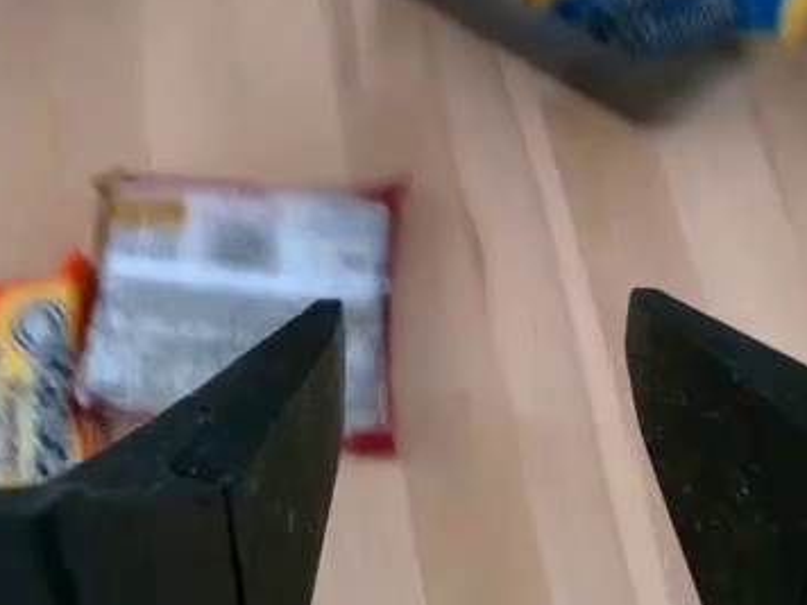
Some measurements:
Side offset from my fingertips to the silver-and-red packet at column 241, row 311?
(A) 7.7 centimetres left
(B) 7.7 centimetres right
(A) 7.7 centimetres left
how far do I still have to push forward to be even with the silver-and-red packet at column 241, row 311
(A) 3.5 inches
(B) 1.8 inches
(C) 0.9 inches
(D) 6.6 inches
(D) 6.6 inches
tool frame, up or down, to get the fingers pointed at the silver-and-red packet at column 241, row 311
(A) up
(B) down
(B) down
